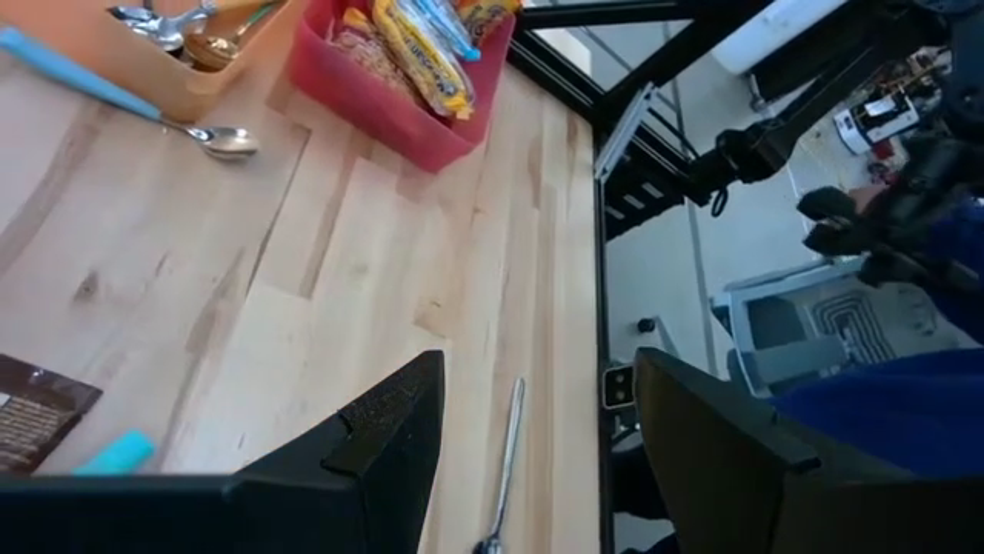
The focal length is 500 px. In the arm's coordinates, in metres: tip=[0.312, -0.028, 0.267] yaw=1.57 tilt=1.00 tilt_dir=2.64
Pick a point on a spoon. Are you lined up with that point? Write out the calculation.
Spoon: pixel (226, 143)
Spot straight below the gripper: (241, 480)
Gap right in the image ≈ -0.065 m
Gap up in the image ≈ 0.237 m
Image right, in the arm's axes = (cos(yaw), sin(yaw)) = (cos(1.57), sin(1.57)) = (0.001, 1.000)
Image up, in the arm's axes = (-sin(yaw), cos(yaw)) = (-1.000, 0.001)
Move = gap right × image right + gap up × image up = -0.065 × (0.001, 1.000) + 0.237 × (-1.000, 0.001) = (-0.237, -0.065) m
Target = tip + move = (0.312, -0.028) + (-0.237, -0.065) = (0.075, -0.093) m
Length of the move = √((-0.237)² + (-0.065)²) = 0.246 m
Lined up (within 0.02 m)? 0.246 ≥ 0.02, so no
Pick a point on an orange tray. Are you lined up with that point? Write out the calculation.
Orange tray: pixel (59, 31)
Spot straight below the gripper: (241, 480)
Gap right in the image ≈ -0.176 m
Gap up in the image ≈ 0.266 m
Image right, in the arm's axes = (cos(yaw), sin(yaw)) = (cos(1.57), sin(1.57)) = (0.001, 1.000)
Image up, in the arm's axes = (-sin(yaw), cos(yaw)) = (-1.000, 0.001)
Move = gap right × image right + gap up × image up = -0.176 × (0.001, 1.000) + 0.266 × (-1.000, 0.001) = (-0.266, -0.176) m
Target = tip + move = (0.312, -0.028) + (-0.266, -0.176) = (0.046, -0.204) m
Length of the move = √((-0.266)² + (-0.176)²) = 0.319 m
Lined up (within 0.02 m)? 0.319 ≥ 0.02, so no
